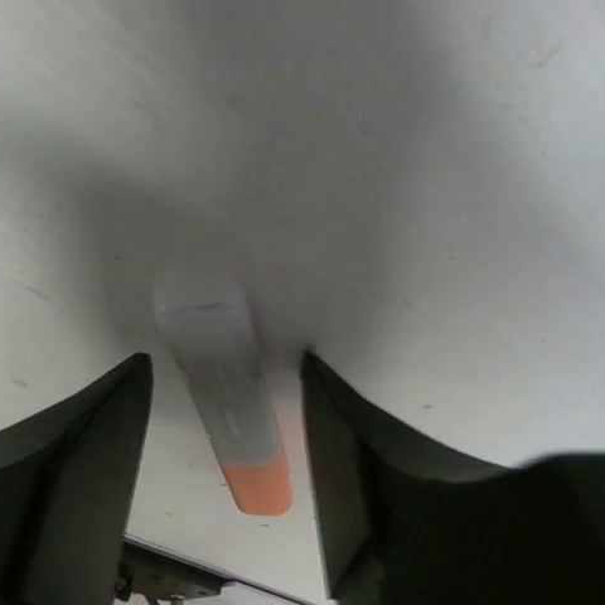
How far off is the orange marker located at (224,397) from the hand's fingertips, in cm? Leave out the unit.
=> 1
